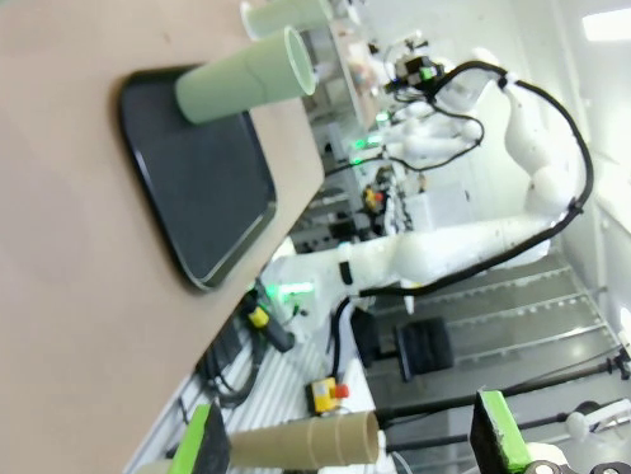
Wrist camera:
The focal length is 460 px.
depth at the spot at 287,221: 0.84 metres
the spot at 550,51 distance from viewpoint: 4.09 metres
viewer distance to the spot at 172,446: 0.60 metres
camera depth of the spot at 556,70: 4.08 metres
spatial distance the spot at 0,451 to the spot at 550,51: 5.10 metres
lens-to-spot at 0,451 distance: 0.23 metres
